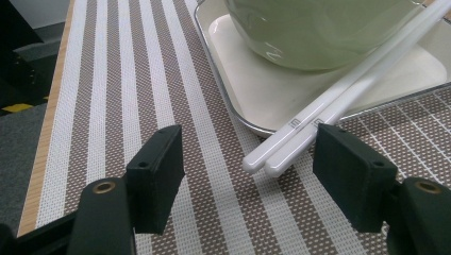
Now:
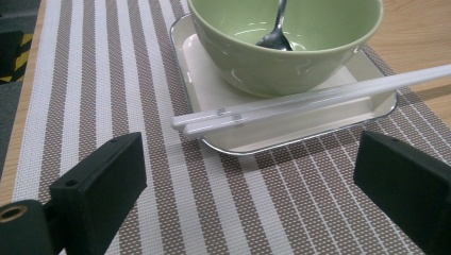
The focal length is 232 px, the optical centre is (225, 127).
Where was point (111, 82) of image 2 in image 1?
[137, 74]
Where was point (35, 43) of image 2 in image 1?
[64, 45]
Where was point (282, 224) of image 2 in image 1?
[348, 218]
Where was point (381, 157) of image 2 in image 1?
on the gripper
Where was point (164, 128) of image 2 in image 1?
[196, 115]
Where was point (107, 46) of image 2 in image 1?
[132, 40]
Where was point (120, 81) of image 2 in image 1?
[147, 72]
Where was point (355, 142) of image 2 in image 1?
[429, 116]
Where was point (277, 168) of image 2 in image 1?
hidden
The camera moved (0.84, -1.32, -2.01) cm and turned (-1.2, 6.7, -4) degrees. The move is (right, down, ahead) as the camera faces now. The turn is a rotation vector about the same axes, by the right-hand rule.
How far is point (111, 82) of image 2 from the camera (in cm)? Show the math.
Match in image 1: (137, 74)
Lens distortion: small
With the camera's turn undone = (137, 74) rotated by (1.2, -6.7, 4) degrees = (108, 59)
Parallax in y = 59 − 82 = -23 px
Pixels from centre = 59 − 127 = -68 px
Depth = (focal length × move down − pixels from centre × move ahead) ÷ parallax = (232 × (-1.32) − (-68) × (-2.01)) ÷ (-23) = (-306.24 − 136.68) ÷ (-23) = -442.92 ÷ (-23) = 19.3 cm
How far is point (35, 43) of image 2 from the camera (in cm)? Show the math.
Match in image 1: (64, 45)
Lens distortion: small
With the camera's turn undone = (64, 45) rotated by (1.2, -6.7, 4) degrees = (26, 18)
Parallax in y = 18 − 43 = -25 px
Pixels from centre = 18 − 127 = -109 px
Depth = (focal length × move down − pixels from centre × move ahead) ÷ parallax = (232 × (-1.32) − (-109) × (-2.01)) ÷ (-25) = (-306.24 − 219.09) ÷ (-25) = -525.33 ÷ (-25) = 21.0 cm
